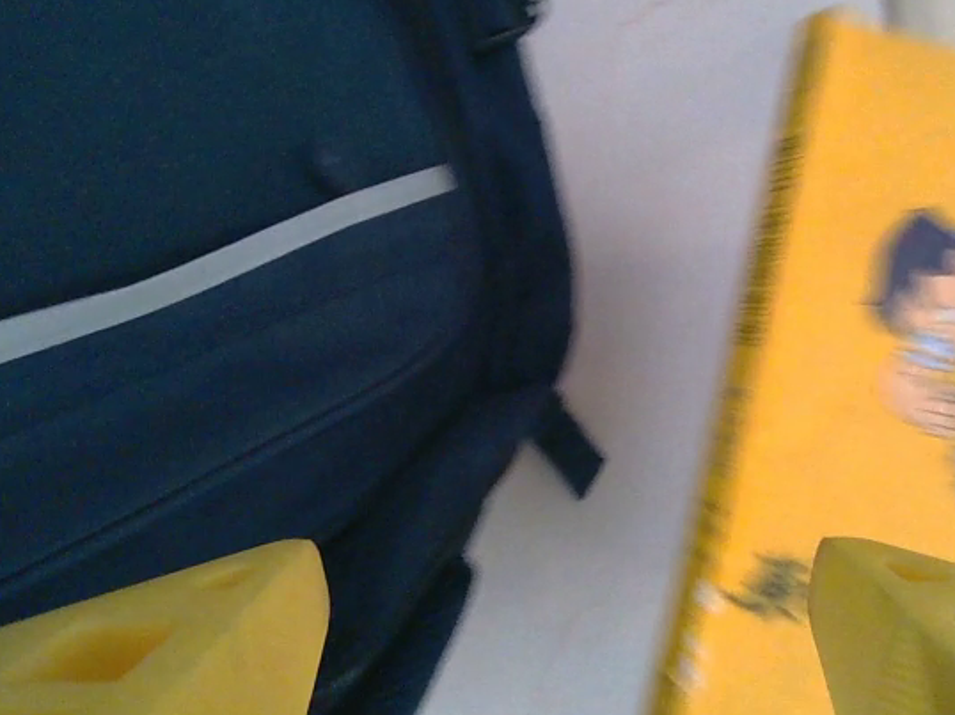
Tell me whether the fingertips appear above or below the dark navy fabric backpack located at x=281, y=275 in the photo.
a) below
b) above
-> a) below
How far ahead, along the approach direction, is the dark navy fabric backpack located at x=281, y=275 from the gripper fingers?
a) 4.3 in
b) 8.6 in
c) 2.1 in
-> a) 4.3 in
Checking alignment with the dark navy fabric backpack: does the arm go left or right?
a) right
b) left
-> b) left
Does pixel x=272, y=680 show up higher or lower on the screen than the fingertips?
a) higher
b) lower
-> b) lower
